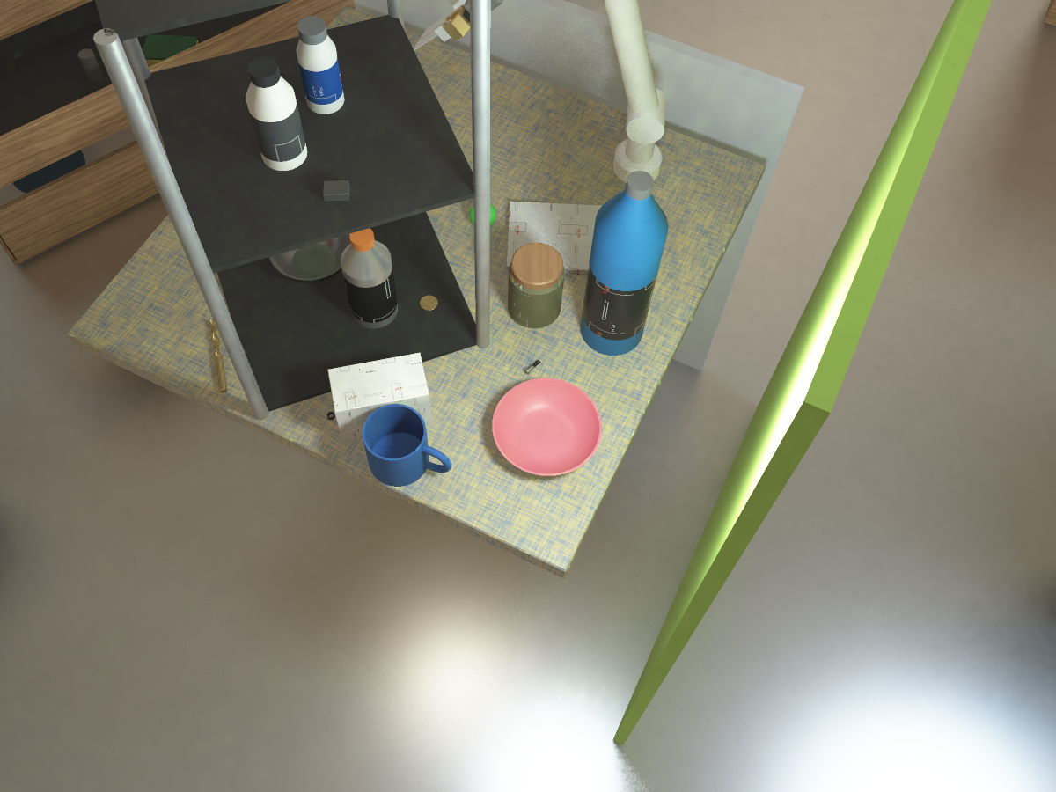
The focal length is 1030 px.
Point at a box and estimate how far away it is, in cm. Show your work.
Position in the image: (377, 390)
Opposite edges: (334, 404), (427, 386)
Apparent size = sqrt((427 - 334)^2 + (404 - 386)^2) = 95 px
True size ≈ 11.8 cm
Distance = focal length * true size / apparent size = 1030 * 11.8 / 95 = 127.9 cm
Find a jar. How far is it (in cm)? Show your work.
Position in the image: (535, 285)
Opposite edges: (533, 328), (538, 243)
Apparent size = sqrt((538 - 533)^2 + (328 - 243)^2) = 85 px
True size ≈ 11.8 cm
Distance = focal length * true size / apparent size = 1030 * 11.8 / 85 = 143.0 cm
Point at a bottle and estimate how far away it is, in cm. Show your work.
Position in the image: (275, 116)
Opposite edges: (260, 57), (288, 169)
Apparent size = sqrt((288 - 260)^2 + (169 - 57)^2) = 115 px
True size ≈ 12.9 cm
Distance = focal length * true size / apparent size = 1030 * 12.9 / 115 = 115.5 cm
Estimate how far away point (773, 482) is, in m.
0.836
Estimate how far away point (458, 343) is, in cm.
140.8
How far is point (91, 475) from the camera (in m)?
2.046
